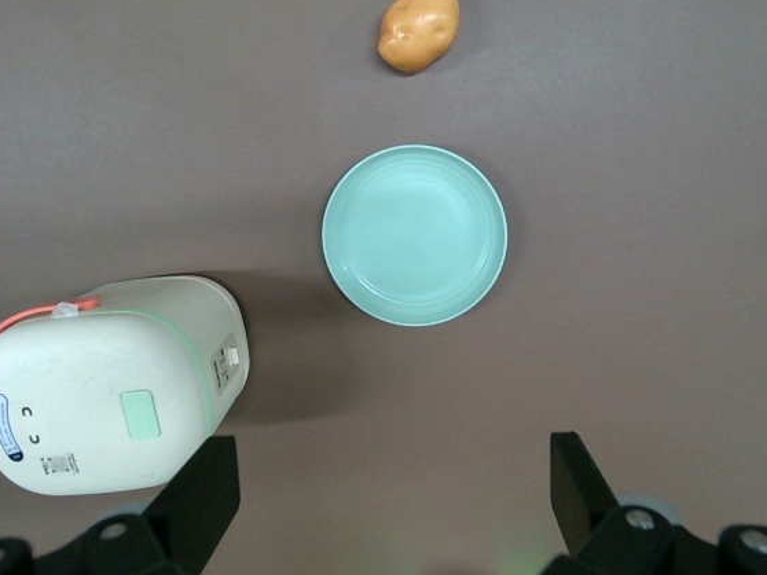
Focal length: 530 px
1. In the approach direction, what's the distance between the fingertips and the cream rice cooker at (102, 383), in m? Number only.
0.268
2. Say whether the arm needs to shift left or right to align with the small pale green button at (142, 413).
left
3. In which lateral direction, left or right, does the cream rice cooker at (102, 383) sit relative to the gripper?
left
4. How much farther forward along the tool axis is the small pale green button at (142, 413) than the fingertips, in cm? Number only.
27.1
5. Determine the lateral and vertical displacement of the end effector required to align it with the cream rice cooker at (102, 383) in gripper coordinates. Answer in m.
0.265 left, 0.095 down
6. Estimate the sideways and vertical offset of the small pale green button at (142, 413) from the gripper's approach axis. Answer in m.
0.235 left, 0.123 down
